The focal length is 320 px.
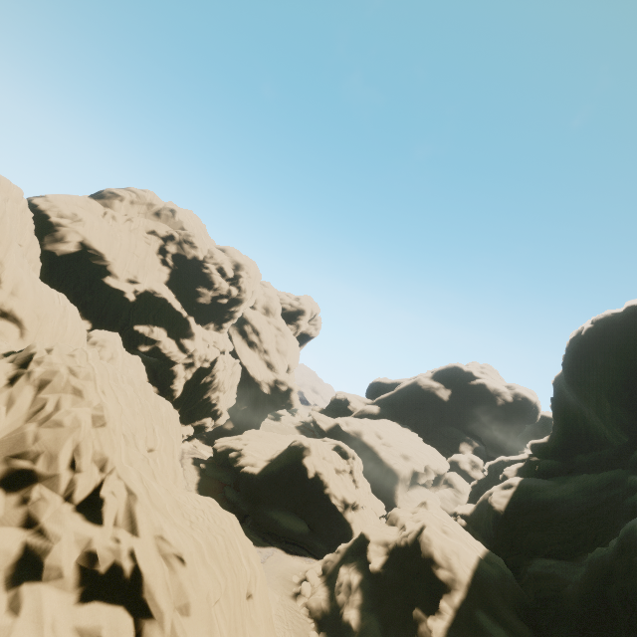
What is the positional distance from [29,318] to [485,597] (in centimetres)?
4360

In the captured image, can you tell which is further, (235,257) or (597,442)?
(235,257)

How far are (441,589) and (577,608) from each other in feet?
29.9

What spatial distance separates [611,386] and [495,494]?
19432 mm

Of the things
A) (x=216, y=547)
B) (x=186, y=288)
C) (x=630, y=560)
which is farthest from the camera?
(x=186, y=288)

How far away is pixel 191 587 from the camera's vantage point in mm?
11617

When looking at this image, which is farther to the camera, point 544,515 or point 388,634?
point 544,515

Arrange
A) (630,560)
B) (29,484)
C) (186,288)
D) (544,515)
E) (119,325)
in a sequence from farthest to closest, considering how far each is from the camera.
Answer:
(186,288) > (119,325) > (544,515) > (630,560) > (29,484)

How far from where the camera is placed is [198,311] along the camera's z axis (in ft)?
196

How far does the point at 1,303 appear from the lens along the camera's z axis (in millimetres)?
25625

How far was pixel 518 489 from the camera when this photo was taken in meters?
39.7

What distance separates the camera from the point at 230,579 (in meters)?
13.2

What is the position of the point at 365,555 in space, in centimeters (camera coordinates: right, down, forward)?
(469, 2356, 3161)

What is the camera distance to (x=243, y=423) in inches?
2980

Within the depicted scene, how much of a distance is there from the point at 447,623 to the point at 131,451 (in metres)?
25.3

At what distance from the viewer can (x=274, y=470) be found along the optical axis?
44.0m

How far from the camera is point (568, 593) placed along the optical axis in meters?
24.3

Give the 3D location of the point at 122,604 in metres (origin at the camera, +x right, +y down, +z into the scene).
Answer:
(-6.51, 9.52, 10.60)

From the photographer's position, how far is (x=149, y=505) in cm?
1323

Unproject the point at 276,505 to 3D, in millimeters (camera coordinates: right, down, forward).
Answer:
(-5661, 24976, 42625)

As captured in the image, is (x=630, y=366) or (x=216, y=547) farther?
(x=630, y=366)

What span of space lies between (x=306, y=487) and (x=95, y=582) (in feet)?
117

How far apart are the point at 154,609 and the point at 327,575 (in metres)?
27.7
